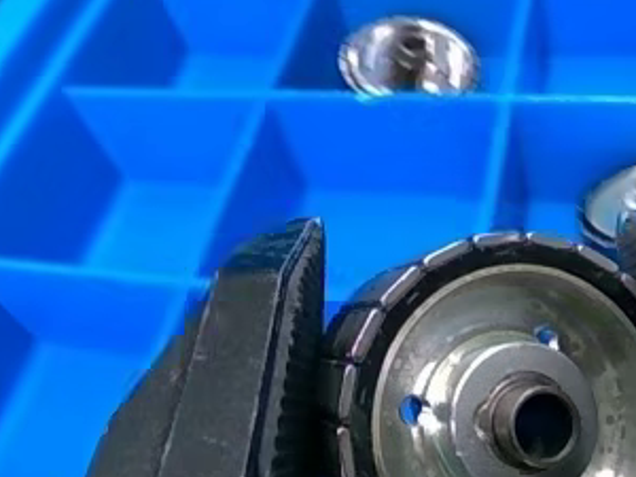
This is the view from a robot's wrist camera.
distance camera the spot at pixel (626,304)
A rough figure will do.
8 centimeters, roughly.
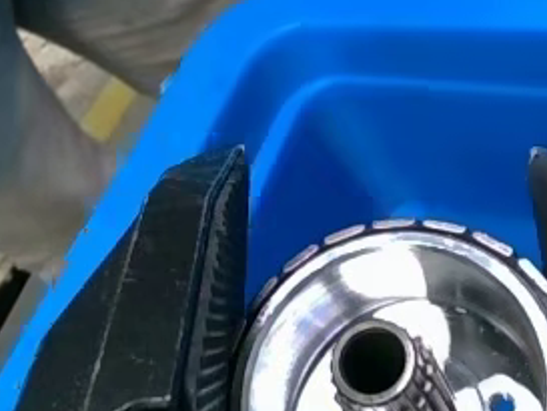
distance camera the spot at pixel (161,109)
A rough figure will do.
14 centimeters, roughly.
